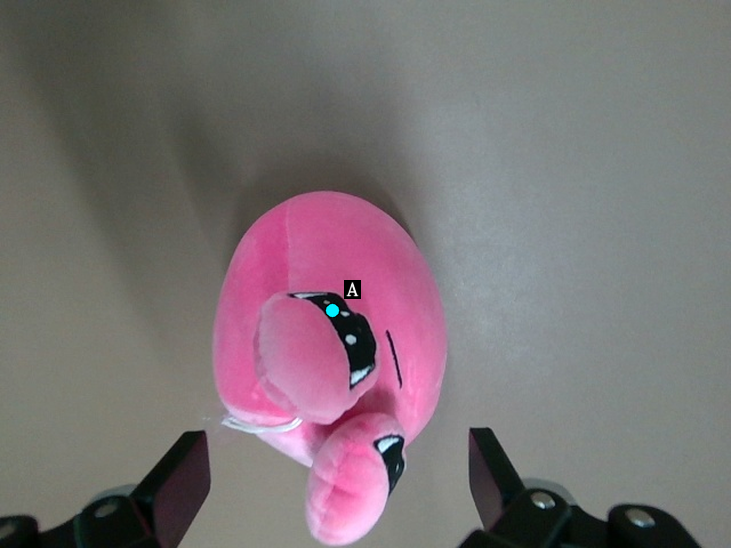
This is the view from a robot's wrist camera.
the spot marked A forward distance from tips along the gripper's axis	0.04 m
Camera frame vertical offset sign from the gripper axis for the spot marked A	Up
